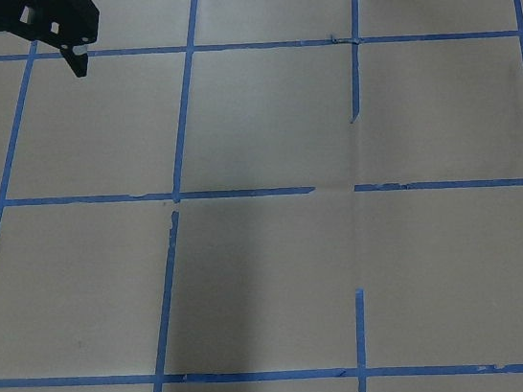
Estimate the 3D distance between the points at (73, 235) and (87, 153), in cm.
12.3
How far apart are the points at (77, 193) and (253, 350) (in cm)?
33.2
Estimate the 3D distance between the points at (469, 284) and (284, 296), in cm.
23.0
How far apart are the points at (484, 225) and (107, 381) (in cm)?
49.8
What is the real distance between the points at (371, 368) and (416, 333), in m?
0.07
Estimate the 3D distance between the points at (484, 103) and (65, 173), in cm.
58.2
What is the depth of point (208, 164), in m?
0.91
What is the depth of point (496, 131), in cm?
90.6
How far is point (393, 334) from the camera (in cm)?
80.0
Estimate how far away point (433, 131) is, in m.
0.91
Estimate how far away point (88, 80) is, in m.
0.98
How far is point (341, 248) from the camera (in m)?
0.85
